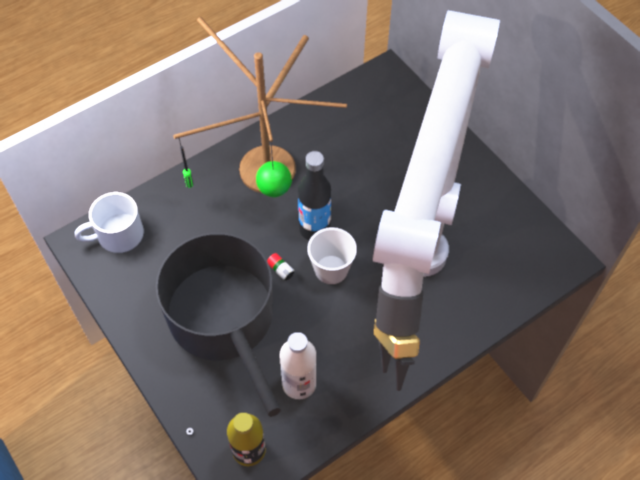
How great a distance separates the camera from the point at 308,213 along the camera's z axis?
1.617 metres

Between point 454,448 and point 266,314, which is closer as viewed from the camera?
point 266,314

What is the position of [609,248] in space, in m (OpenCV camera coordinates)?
(0.536, 0.016, 1.637)

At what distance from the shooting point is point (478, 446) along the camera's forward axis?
7.318 ft

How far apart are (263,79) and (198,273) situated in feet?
1.267

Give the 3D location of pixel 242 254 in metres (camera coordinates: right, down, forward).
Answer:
(-0.142, 0.027, 1.615)

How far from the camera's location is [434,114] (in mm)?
1257

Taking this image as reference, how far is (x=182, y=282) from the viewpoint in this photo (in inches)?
64.96

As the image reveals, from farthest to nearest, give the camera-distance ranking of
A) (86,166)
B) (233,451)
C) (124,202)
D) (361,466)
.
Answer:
(361,466) > (86,166) > (124,202) > (233,451)

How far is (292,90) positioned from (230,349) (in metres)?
0.750

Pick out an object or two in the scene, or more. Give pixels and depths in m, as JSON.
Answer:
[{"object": "ball", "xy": [273, 179], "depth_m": 1.603}, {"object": "cup", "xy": [331, 254], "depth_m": 1.676}]

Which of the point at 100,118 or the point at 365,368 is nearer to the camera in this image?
the point at 365,368

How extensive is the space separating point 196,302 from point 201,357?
0.111 m

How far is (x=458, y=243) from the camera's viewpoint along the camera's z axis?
170.0 cm

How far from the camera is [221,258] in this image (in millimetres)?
1646

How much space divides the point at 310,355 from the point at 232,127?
29.97 inches

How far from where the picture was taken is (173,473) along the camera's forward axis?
7.194 feet

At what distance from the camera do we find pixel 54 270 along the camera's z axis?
6.598ft
